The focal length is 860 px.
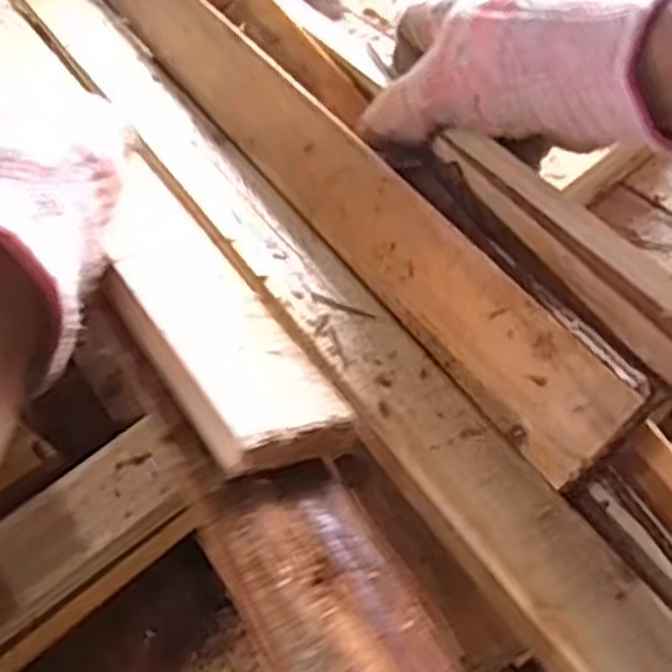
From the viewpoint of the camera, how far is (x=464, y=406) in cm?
30.2

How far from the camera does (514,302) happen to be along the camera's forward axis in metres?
0.307

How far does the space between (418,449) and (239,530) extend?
0.069 meters

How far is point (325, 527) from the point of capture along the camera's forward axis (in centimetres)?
24.8

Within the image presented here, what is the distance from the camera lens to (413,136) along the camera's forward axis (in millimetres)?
381

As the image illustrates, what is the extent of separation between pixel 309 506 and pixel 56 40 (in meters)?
0.332

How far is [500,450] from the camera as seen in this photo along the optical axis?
0.287m

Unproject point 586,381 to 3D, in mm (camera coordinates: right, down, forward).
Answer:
(84, 15, 280)

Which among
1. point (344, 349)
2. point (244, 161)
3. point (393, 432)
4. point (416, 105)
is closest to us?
point (393, 432)

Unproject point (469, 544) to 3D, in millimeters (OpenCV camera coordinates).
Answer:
(41, 64, 257)

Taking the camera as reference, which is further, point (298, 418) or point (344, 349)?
point (344, 349)

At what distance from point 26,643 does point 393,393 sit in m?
0.160

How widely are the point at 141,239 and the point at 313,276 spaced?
67 mm

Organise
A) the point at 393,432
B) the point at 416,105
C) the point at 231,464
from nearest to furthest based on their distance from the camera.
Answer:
1. the point at 231,464
2. the point at 393,432
3. the point at 416,105

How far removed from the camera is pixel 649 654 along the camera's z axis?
0.230m

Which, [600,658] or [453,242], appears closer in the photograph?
[600,658]

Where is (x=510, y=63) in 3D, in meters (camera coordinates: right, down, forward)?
(0.068, -0.104, 0.331)

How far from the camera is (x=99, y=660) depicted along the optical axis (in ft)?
1.125

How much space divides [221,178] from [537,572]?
23.6 centimetres

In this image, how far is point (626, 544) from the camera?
268 mm

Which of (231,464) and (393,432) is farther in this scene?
(393,432)

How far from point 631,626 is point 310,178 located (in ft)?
0.781

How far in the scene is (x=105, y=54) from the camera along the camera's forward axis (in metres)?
0.480
